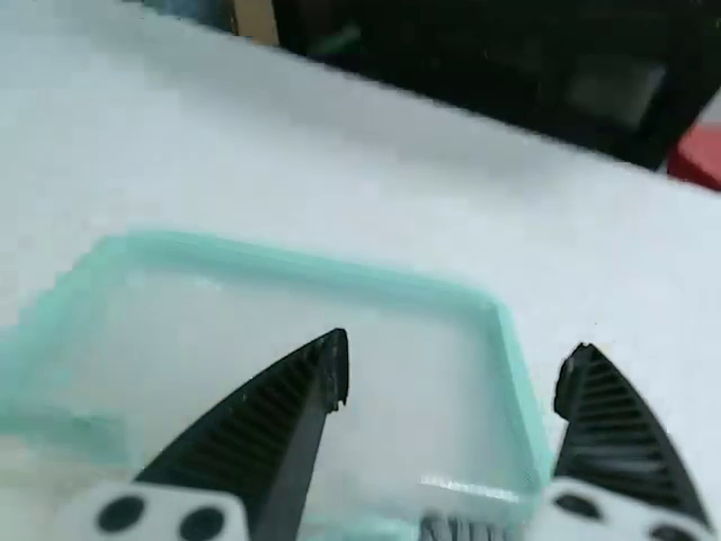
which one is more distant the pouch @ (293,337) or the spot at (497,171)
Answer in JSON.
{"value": "spot at (497,171)"}
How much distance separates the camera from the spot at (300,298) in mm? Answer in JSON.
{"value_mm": 272}
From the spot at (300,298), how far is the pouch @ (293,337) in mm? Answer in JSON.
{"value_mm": 26}
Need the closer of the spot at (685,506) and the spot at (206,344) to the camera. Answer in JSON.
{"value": "spot at (685,506)"}
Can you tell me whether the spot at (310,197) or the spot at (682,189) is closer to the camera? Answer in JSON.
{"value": "spot at (310,197)"}
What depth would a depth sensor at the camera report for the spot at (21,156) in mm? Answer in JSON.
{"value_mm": 318}
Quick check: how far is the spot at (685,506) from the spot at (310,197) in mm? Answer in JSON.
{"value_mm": 291}
